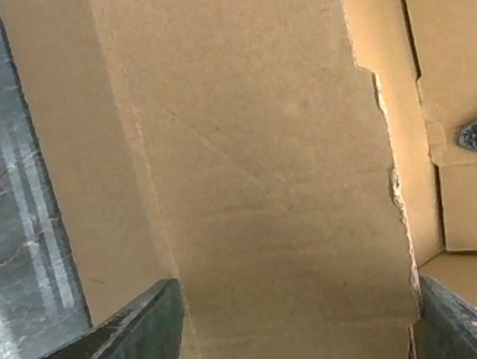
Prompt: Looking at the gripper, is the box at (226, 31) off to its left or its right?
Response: left

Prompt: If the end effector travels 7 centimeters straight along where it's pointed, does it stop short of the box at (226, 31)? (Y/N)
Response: N

